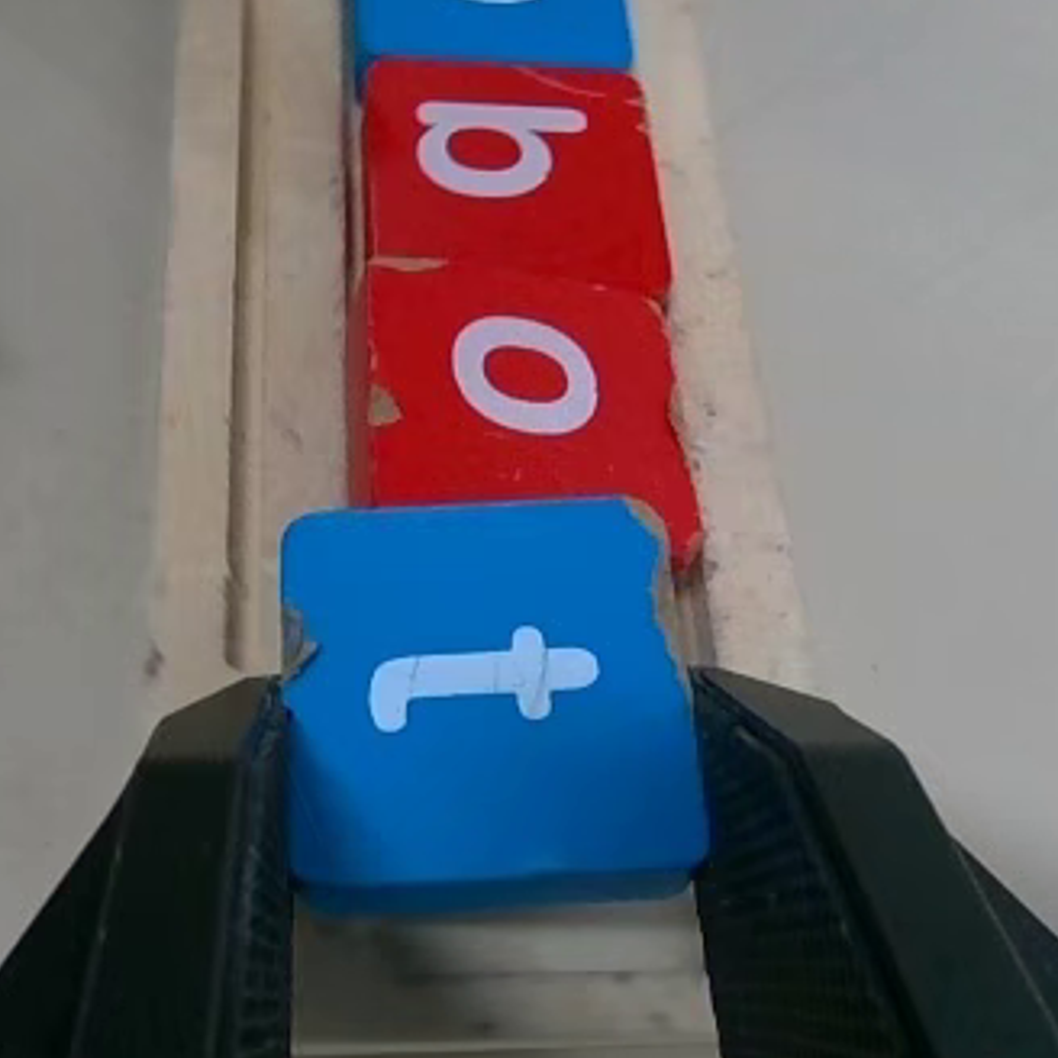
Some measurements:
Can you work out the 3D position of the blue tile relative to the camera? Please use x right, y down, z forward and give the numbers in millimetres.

(9, 7, 92)

